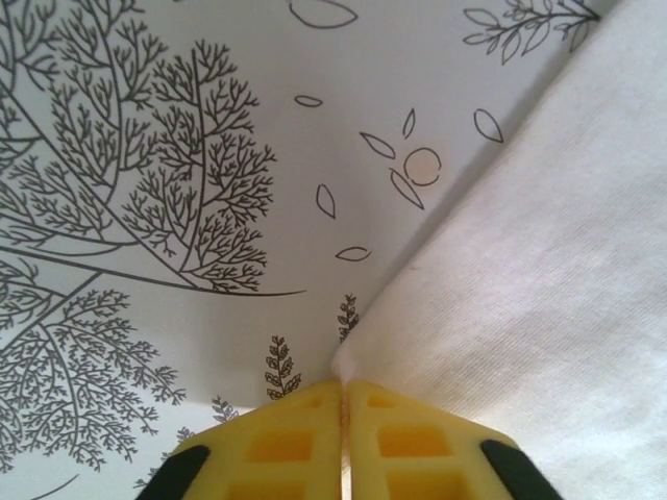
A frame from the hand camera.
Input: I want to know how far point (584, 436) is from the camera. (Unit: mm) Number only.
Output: 107
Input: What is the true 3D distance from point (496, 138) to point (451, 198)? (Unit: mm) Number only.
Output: 14
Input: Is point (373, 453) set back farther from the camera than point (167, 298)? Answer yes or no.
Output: no
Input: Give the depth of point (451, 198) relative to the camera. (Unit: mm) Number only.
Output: 80
